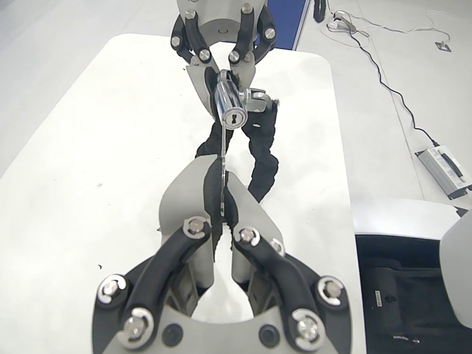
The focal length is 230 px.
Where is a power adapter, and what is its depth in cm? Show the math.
Location: (446, 174)
Endpoints: (430, 148), (465, 194)
Span in the image = sqrt((465 - 430)^2 + (194 - 148)^2) = 58 px
Actual span ≈ 27.2 cm
Distance from the camera = focal length * actual span / span in the image = 230 * 27.2 / 58 = 107.9 cm
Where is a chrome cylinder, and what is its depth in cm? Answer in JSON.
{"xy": [229, 105], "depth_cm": 15.2}
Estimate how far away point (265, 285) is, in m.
0.08
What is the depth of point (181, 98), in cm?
48.8
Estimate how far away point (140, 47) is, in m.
0.59
